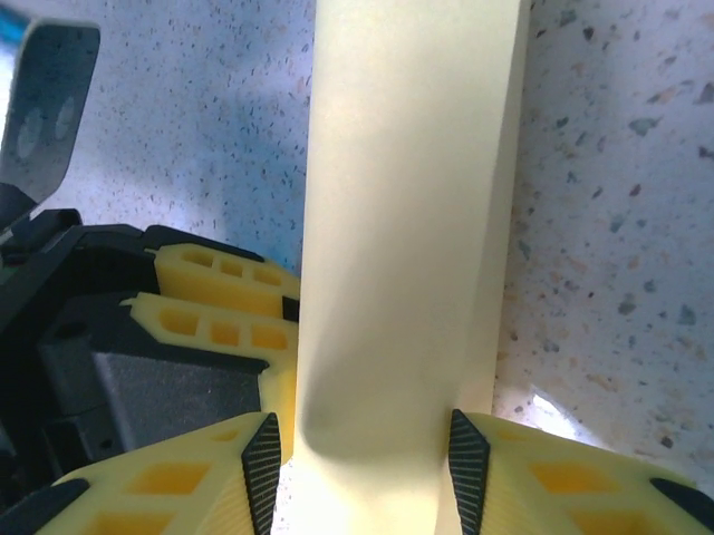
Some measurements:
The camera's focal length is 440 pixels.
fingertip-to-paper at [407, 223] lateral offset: right 0.8 cm
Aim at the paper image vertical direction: up
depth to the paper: 8.5 cm
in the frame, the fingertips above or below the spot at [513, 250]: below
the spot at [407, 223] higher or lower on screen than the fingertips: higher
